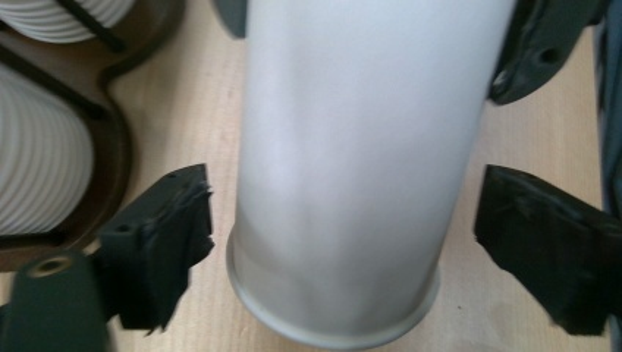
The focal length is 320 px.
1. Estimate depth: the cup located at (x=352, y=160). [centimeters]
5.4
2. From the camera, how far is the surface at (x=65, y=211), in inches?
5.8
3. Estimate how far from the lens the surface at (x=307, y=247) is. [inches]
2.8
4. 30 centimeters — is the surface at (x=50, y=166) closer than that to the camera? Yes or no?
Yes.
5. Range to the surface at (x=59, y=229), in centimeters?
15.1
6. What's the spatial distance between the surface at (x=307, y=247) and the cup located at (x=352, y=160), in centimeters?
2.6
